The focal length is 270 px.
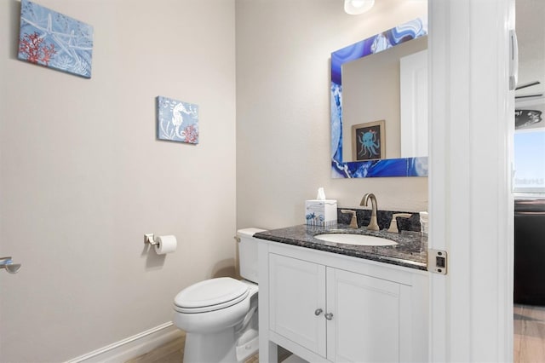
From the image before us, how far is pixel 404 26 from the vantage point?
4.63 ft

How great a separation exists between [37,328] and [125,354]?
0.51 meters

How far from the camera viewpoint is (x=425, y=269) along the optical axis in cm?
86

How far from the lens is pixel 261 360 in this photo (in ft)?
4.60

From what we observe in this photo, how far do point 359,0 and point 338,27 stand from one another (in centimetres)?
20

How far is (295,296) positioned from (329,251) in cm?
31

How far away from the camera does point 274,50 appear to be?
204cm

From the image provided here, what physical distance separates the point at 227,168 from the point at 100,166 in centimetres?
93

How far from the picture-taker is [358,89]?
1.62 m

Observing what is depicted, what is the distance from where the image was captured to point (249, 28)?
7.25 ft

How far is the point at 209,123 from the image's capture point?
83.8 inches

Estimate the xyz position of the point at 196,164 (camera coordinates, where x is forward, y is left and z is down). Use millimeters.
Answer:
(2037, 570, -124)

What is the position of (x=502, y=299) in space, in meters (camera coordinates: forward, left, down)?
(0.56, -0.47, 0.24)

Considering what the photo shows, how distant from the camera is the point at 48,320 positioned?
1394mm

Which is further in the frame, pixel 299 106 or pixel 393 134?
pixel 299 106

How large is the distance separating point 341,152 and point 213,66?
1262 mm

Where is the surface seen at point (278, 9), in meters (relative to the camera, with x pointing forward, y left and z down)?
(2.00, -0.04, -1.26)

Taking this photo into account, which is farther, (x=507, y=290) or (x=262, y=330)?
(x=262, y=330)

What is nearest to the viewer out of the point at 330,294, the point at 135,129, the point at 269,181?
the point at 330,294

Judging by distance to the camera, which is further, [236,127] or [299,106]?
[236,127]

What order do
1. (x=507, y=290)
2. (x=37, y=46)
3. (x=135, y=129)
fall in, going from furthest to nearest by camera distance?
(x=135, y=129) → (x=37, y=46) → (x=507, y=290)

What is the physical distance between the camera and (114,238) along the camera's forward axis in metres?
1.63

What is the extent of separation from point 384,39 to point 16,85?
74.1 inches
